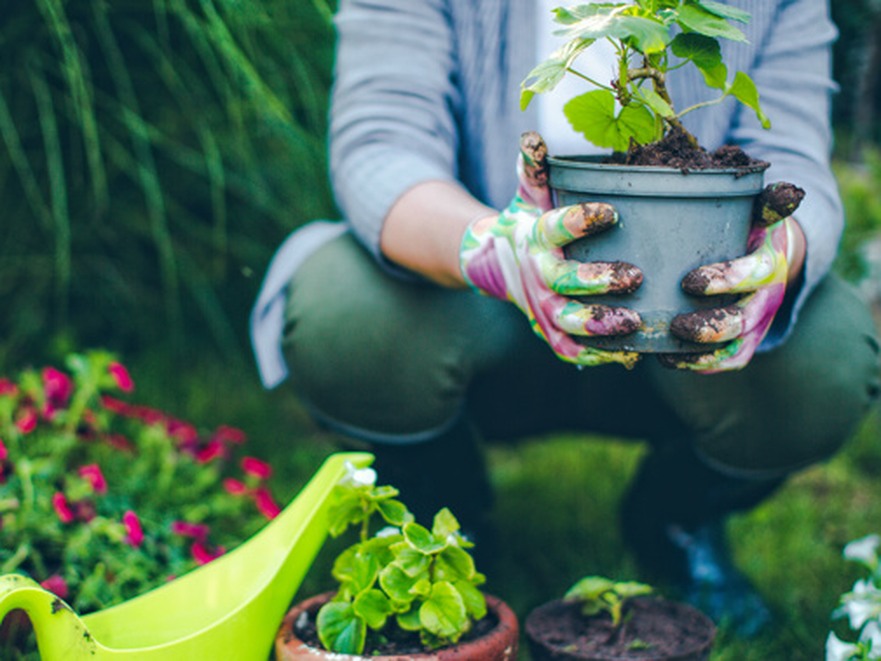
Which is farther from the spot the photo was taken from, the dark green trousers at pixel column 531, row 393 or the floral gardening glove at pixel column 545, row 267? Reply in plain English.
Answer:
The dark green trousers.
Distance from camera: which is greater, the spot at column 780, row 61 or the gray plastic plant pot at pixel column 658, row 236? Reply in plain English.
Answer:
The spot at column 780, row 61 is the more distant one.
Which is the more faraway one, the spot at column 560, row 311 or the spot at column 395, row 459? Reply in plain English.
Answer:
the spot at column 395, row 459
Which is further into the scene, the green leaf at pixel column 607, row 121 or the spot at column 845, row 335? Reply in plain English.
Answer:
It's the spot at column 845, row 335.
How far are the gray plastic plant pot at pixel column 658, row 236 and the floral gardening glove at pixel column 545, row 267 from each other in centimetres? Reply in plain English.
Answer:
Somewhere around 7.7 centimetres.
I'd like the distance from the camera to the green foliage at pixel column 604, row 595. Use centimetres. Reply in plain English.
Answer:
About 101.8 centimetres.
